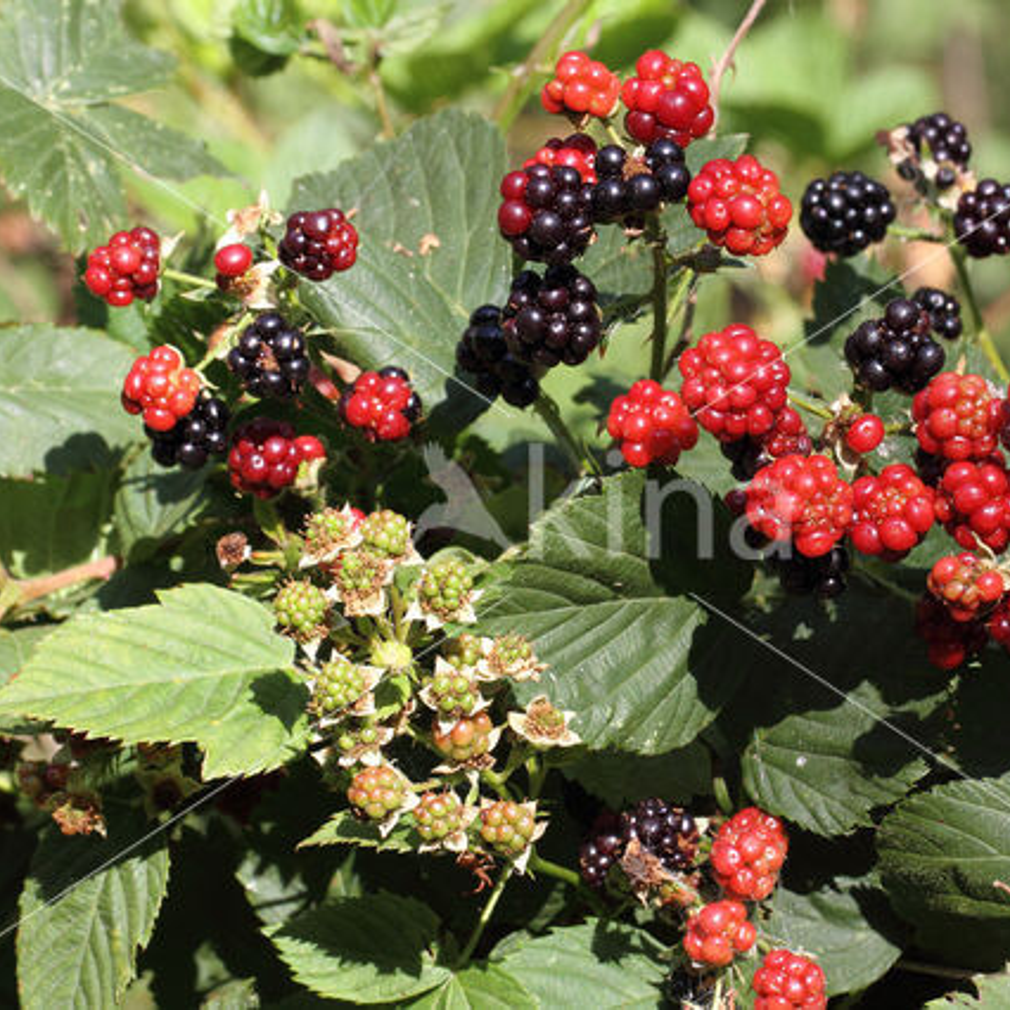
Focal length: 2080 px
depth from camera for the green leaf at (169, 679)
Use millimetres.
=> 383
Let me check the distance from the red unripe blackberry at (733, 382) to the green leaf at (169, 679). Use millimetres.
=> 120
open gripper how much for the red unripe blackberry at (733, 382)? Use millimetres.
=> 18
